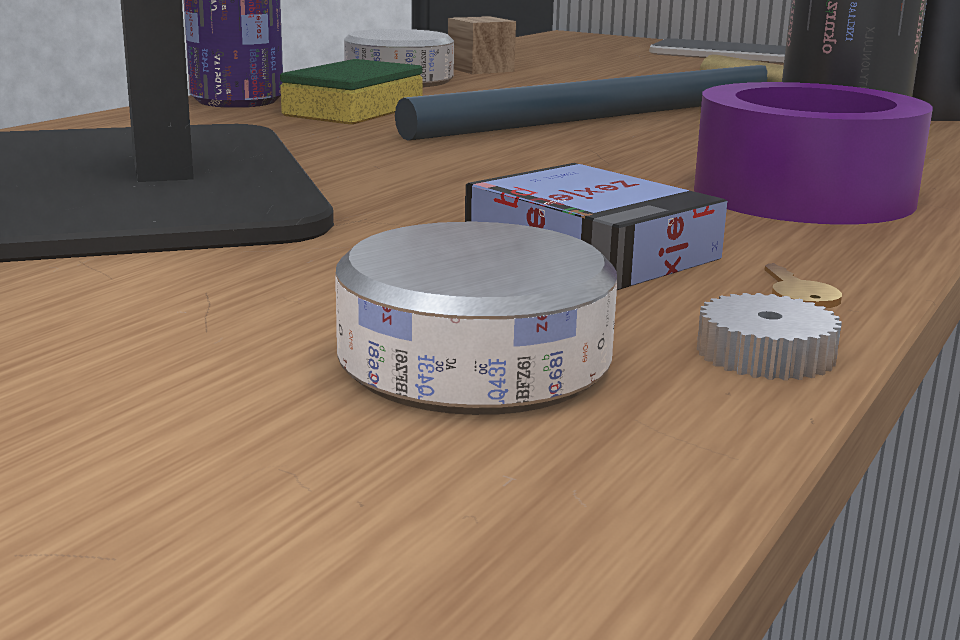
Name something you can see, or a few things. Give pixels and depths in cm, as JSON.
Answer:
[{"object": "box", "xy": [608, 216], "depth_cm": 43.1}, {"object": "key", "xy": [802, 288], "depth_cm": 42.7}]

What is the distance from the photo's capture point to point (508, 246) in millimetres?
357

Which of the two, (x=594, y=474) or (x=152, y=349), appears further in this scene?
(x=152, y=349)

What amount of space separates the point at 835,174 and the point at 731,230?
0.179 feet

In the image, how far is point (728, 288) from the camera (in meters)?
0.435

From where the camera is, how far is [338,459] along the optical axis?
296 mm

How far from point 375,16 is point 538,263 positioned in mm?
3610

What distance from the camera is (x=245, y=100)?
0.766m

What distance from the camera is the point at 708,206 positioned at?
1.486 feet

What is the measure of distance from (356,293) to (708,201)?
0.186 m

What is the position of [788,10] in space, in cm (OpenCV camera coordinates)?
(30.8, -30.9, 114.8)

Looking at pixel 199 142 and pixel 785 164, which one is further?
pixel 199 142

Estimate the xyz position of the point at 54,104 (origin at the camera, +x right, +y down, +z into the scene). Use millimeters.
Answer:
(-1450, -735, 3920)

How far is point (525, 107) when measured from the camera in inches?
27.89

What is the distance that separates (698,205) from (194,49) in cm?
43.5

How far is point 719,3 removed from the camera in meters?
1.182

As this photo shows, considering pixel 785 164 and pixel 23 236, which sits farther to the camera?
pixel 785 164

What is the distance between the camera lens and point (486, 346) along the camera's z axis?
312 mm
